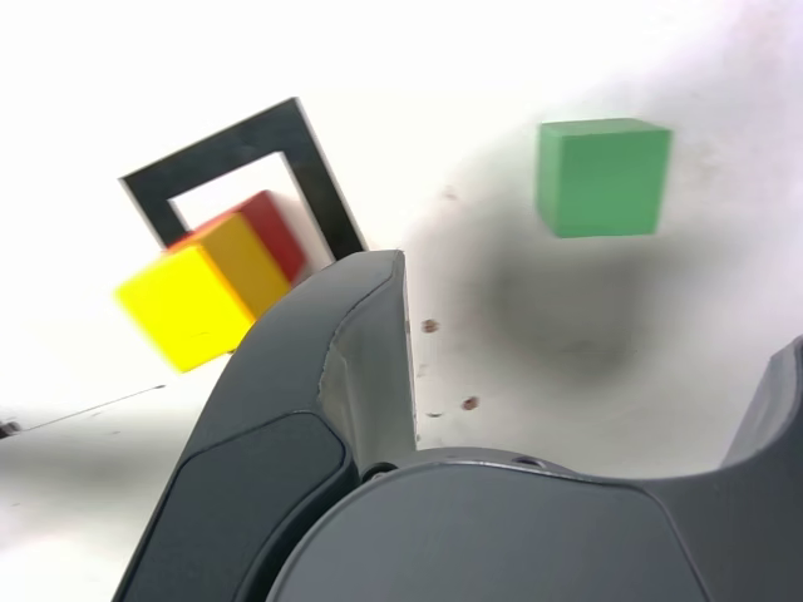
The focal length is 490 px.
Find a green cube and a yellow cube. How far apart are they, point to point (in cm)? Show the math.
Green cube: at (600, 166), depth: about 17.9 cm
Yellow cube: at (196, 301), depth: about 17.0 cm
Gap in the image plane: about 15.3 cm
Depth gap = 17.9 - 17.0 = 0.9 cm
Total distance = sqrt(gap in the image plane^2 + depth gap^2) = sqrt(15.3^2 + 0.9^2) = 15.3 cm
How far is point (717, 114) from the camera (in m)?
0.208
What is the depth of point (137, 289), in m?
0.169
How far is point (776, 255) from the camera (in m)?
0.233
